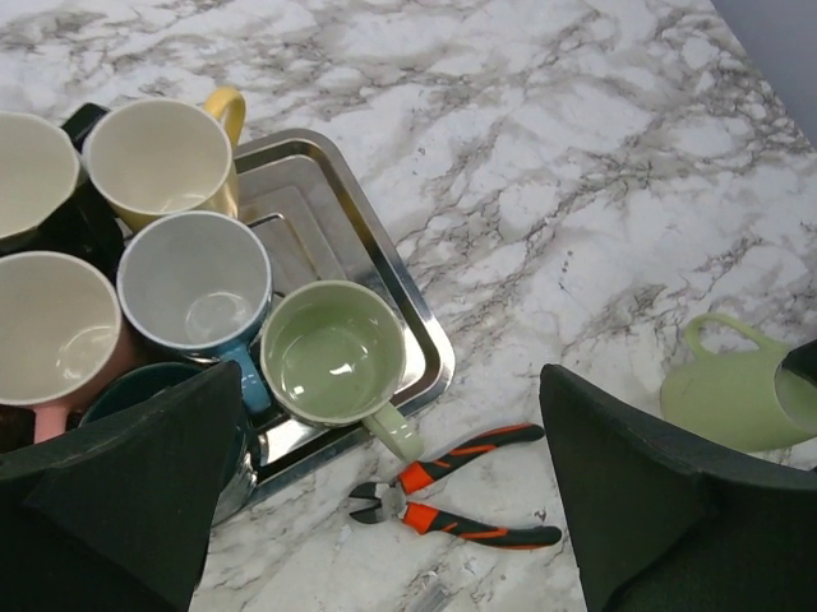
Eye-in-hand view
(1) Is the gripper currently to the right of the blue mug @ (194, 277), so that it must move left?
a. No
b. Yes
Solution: b. Yes
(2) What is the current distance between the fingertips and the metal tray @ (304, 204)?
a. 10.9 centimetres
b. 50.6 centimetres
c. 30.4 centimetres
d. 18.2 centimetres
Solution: c. 30.4 centimetres
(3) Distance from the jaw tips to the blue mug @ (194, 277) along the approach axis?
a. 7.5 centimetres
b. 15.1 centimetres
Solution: b. 15.1 centimetres
